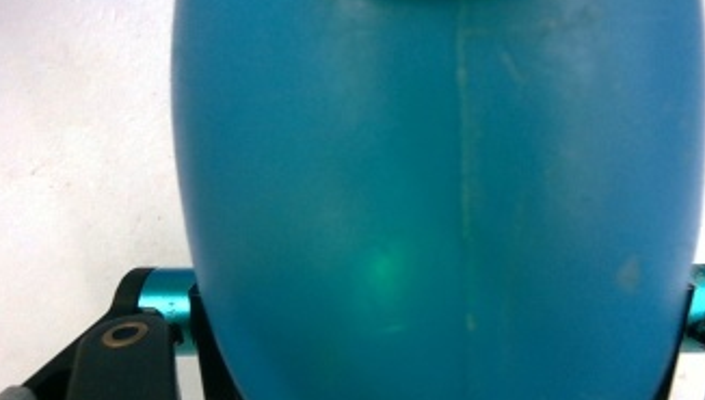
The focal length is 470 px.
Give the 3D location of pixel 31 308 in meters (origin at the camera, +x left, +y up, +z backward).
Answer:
(0.139, -0.047, -0.204)

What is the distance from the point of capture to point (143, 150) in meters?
0.231

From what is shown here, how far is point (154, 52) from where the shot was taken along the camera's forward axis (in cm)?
25.5

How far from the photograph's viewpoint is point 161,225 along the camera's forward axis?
0.704ft

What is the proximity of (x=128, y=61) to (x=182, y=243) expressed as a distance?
11.2cm

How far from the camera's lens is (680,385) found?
0.171 m

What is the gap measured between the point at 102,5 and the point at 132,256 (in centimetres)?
15.6

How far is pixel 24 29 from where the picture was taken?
269 millimetres

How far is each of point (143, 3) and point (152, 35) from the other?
1.01 inches

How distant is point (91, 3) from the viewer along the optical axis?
273mm

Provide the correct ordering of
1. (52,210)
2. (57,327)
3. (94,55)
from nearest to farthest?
(57,327) → (52,210) → (94,55)

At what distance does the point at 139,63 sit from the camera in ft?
0.830

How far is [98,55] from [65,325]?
5.69 inches

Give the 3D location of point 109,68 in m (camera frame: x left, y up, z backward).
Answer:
(0.129, 0.070, -0.254)

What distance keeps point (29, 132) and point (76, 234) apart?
0.219ft

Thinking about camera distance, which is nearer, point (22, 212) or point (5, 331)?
point (5, 331)

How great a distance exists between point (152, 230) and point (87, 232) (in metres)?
0.030

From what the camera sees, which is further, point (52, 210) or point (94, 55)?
point (94, 55)

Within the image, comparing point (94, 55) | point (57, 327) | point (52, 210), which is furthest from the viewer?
point (94, 55)

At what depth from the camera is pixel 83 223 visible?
21.8cm

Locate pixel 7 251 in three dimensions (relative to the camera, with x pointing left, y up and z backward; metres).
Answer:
(0.156, -0.024, -0.216)

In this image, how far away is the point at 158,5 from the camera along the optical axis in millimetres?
269

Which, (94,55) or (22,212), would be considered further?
(94,55)
